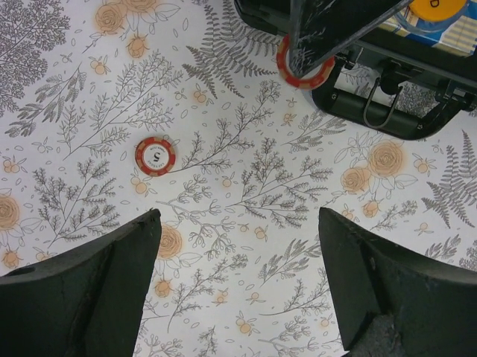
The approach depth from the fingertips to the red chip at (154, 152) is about 135 millimetres.
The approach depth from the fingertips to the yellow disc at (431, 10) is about 168 millimetres.
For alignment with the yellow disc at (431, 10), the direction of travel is right.
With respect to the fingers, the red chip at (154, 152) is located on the left.
